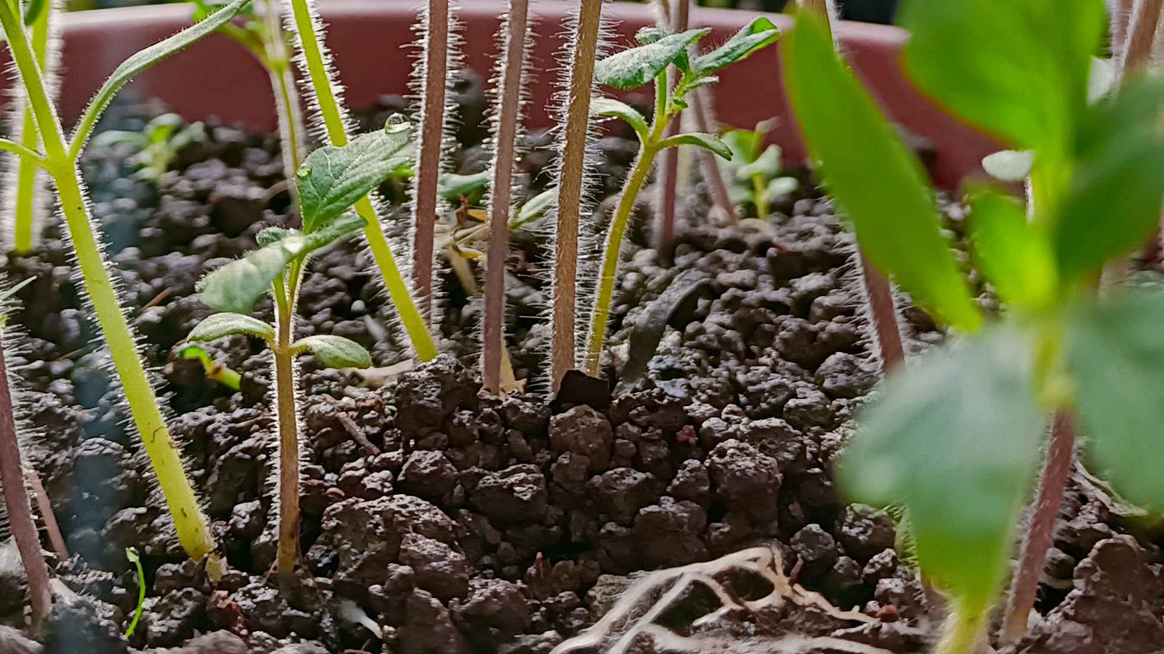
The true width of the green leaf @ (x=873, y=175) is 0.005 m.
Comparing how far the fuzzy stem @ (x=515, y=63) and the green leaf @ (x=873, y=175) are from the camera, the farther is the fuzzy stem.
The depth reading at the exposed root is 0.186 m.
